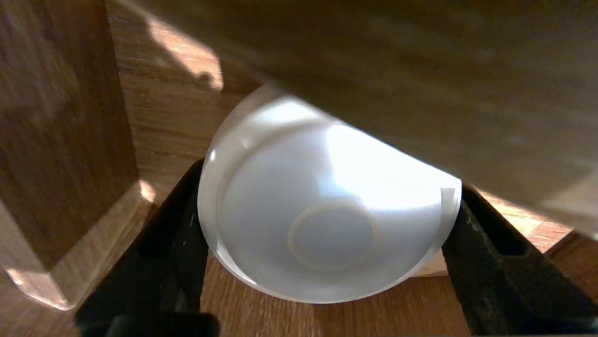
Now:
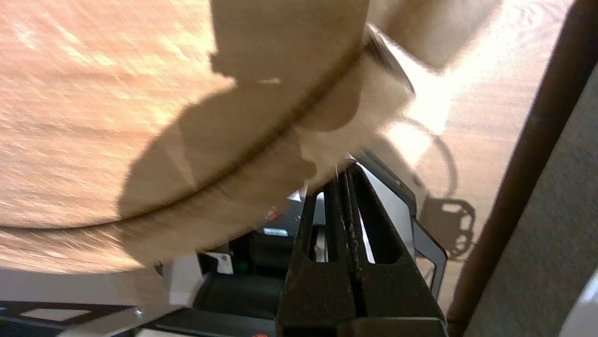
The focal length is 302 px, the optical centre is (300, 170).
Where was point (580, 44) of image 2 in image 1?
out of view
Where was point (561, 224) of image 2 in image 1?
out of view
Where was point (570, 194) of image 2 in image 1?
out of view
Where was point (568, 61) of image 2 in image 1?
out of view
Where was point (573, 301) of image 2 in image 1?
out of view
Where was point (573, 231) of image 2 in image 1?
out of view
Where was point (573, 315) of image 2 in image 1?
out of view
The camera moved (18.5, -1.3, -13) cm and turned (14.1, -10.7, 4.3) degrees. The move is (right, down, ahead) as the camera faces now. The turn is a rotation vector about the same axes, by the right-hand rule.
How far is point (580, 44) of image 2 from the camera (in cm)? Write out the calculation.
Same point in image 1: out of view, so can't triangulate
Depth by eye ≈ 51.9 cm
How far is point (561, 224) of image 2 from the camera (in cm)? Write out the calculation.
Same point in image 1: out of view, so can't triangulate
Depth by eye ≈ 48.4 cm
